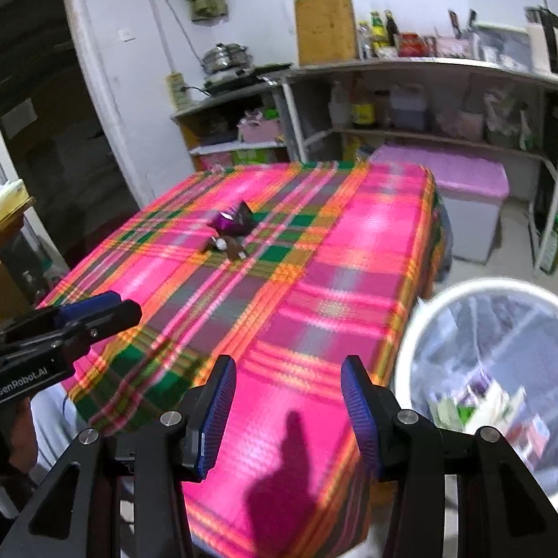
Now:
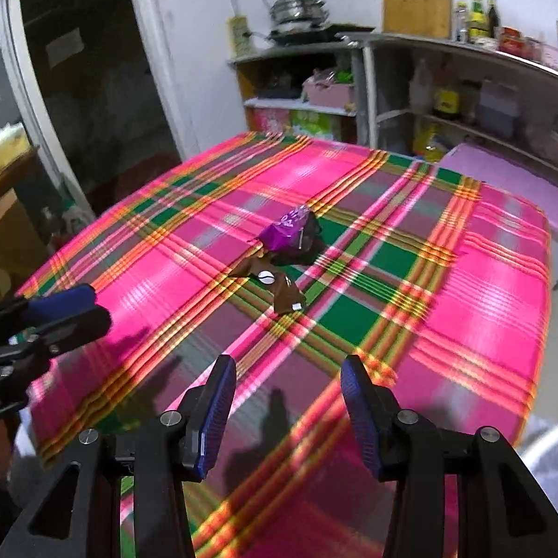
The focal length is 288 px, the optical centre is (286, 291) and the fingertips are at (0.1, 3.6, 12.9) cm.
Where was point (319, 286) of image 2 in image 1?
[254, 244]
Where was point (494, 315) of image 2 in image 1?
[372, 236]
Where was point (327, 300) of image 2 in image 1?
[260, 248]
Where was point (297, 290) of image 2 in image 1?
[241, 247]
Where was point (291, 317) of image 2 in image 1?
[239, 261]
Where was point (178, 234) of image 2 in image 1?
[158, 243]
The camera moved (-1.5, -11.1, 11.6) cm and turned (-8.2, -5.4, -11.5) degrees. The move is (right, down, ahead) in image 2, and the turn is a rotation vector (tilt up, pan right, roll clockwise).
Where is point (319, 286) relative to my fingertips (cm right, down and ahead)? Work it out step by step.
In image 1: (254, 244)
Lens distortion: small
Without the rotation = (254, 244) rotated by (8.2, 5.4, 11.5) degrees = (295, 198)
Disparity in y = 198 - 286 = -88 px
Pixels from centre = 198 - 291 = -93 px
Depth = (focal length * move down - pixels from centre * move ahead) / disparity = (288 * (-11.1) - (-93) * 11.6) / (-88) = (-3196.8 - (-1078.8)) / (-88) = -2118 / (-88) = 24.1 cm
Right of the camera = (x - centre x) * depth / focal length = (319 - 286) * 24.1 / 288 = 2.8 cm
Down from the camera = (y - centre y) * depth / focal length = (286 - 291) * 24.1 / 288 = -0.4 cm
From the fingertips = (right, down, depth) - fingertips = (2.8, -0.4, 24.1) - (0.1, 3.6, 12.9) = (2.7, -4.0, 11.2) cm
Would closing now pinch that exact spot? no
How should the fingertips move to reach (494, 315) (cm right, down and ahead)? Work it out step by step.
In image 1: (372, 236)
Lens distortion: too large to triangulate
Depth ~ 18.2 cm
Right of the camera ~ 16.4 cm
Down from the camera ~ 1.9 cm
From the fingertips = (right, down, depth) - fingertips = (16.4, 1.9, 18.2) - (0.1, 3.6, 12.9) = (16.3, -1.7, 5.3) cm
Would closing now pinch that exact spot? no
